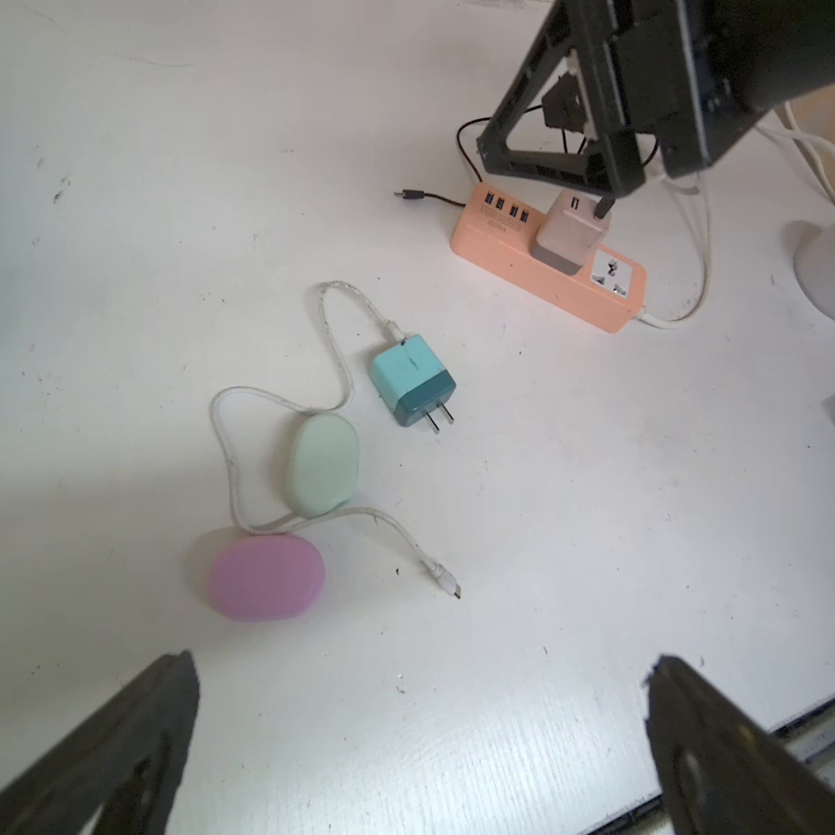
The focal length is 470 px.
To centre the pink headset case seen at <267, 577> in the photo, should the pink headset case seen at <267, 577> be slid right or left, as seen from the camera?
Right

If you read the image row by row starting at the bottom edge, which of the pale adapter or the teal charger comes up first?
The teal charger

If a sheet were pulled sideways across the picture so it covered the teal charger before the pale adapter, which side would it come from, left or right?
Left

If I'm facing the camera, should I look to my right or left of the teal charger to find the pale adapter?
Left

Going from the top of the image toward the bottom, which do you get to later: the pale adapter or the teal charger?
The teal charger

